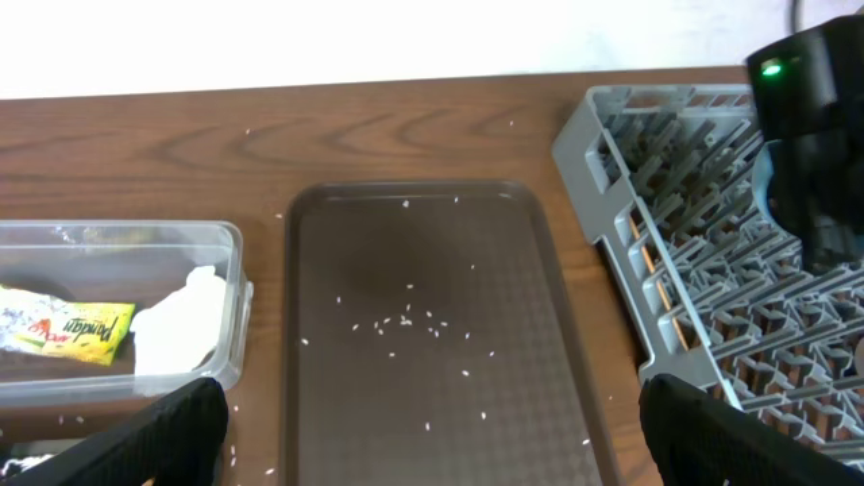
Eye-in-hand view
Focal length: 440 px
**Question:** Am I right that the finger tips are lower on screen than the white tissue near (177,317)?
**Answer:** Yes.

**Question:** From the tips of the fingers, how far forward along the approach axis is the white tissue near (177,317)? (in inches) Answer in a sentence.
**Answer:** Along the tool axis, the white tissue near (177,317) sits beyond the tool tip by 10 inches.

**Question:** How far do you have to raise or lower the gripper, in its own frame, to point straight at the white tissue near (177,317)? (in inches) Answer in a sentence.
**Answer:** The up/down move of the end effector in its own frame that lines it up with the white tissue near (177,317) is 6 inches down.

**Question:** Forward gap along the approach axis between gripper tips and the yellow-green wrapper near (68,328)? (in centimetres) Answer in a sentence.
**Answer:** To be level with the yellow-green wrapper near (68,328), the gripper must still advance 24 centimetres.

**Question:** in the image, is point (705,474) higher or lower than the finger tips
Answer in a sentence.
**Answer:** In the image, point (705,474) appears lower than the finger tips.

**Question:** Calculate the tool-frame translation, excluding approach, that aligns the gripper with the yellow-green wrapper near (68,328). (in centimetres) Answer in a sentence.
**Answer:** The alignment correction needed for the yellow-green wrapper near (68,328) in the gripper's own frame is 33 centimetres to the left and 17 centimetres down.

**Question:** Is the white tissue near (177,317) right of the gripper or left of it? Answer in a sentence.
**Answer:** To reach the white tissue near (177,317), the hand has to go left.

